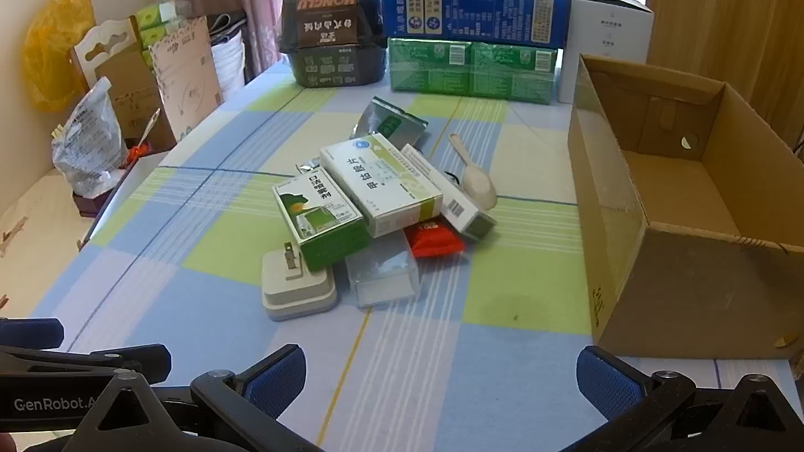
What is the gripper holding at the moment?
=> nothing
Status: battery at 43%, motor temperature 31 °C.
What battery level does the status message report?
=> The battery is at 43%.
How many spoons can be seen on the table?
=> There is one spoon.
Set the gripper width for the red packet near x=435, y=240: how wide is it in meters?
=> Maybe 0.040 meters.
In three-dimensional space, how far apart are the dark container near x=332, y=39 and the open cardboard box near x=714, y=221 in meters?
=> Roughly 0.594 meters.
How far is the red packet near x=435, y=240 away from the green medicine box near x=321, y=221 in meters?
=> About 0.093 meters, straight-line.
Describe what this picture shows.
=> A gripper with open jaws faces a table with a checked cloth, where a pile of small boxes and other items sits beside an open cardboard box.
